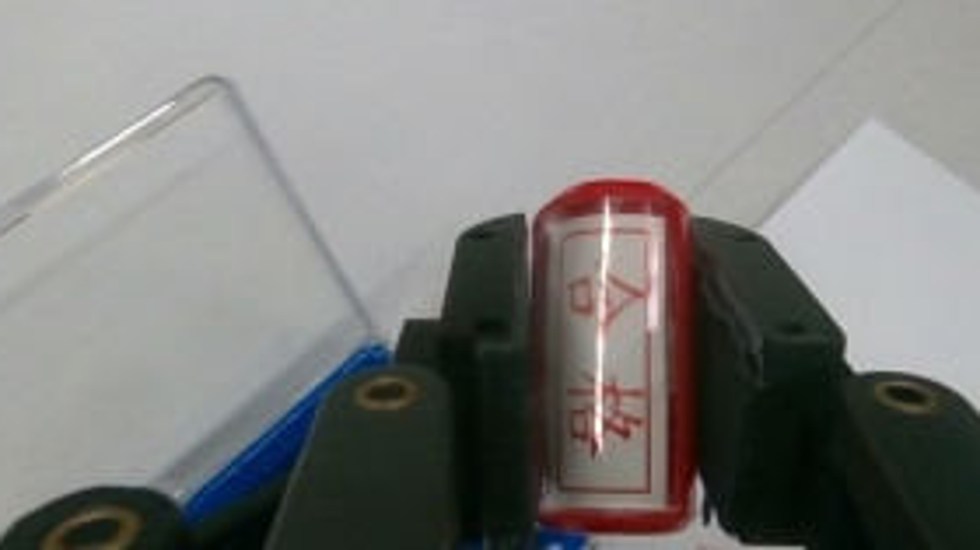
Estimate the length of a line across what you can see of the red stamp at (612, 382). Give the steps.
Actual span: about 4.7 cm
Endpoints: (612, 180), (612, 530)
Apparent span = 530 - 180 = 350 px
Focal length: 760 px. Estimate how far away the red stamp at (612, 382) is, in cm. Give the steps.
Depth = focal length * actual span / apparent span = 760 * 4.7 / 350 = 10.2 cm
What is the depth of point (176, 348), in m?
0.227
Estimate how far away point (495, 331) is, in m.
0.088
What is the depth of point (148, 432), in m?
0.216
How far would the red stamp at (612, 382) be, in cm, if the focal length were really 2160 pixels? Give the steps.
Depth = focal length * actual span / apparent span = 2160 * 4.7 / 350 = 29.0 cm
